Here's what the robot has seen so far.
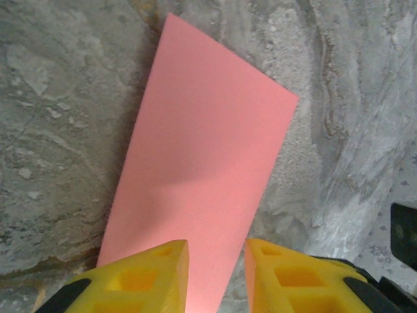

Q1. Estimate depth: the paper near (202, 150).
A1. About 10.6cm

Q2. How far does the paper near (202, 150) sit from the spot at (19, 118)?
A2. About 6.3cm

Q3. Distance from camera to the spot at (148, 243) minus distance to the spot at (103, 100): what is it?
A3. About 3.2cm

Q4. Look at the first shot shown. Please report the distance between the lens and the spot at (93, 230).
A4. About 8.5cm

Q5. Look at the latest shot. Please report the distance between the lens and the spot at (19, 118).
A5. About 6.1cm

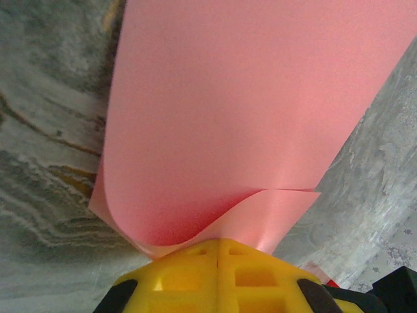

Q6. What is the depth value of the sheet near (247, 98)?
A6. About 6.5cm

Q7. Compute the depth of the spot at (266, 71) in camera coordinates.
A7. About 6.4cm

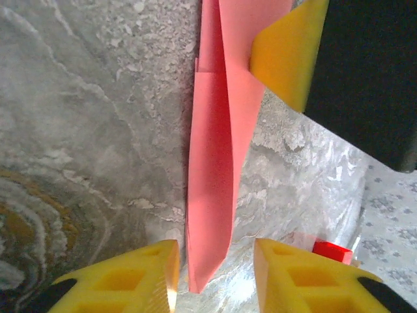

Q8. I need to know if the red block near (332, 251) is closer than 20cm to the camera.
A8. No

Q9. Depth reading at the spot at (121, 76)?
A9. About 7.4cm

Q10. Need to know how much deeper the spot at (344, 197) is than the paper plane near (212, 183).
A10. About 26.2cm

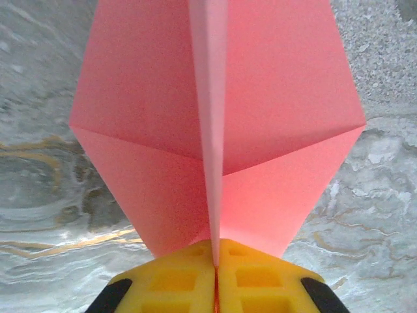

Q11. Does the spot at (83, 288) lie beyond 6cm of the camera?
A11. Yes

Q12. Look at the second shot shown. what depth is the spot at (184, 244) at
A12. About 7.9cm

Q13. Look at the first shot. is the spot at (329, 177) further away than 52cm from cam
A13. No

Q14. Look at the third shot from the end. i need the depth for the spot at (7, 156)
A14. About 3.9cm

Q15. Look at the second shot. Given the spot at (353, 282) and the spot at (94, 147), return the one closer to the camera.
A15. The spot at (94, 147)

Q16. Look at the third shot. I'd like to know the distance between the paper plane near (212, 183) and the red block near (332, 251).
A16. About 23.5cm

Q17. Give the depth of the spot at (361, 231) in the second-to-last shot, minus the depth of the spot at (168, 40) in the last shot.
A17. 54.8cm

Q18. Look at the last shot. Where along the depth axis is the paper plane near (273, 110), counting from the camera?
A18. About 7.8cm

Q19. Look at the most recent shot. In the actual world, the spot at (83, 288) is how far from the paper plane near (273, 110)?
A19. About 10.6cm

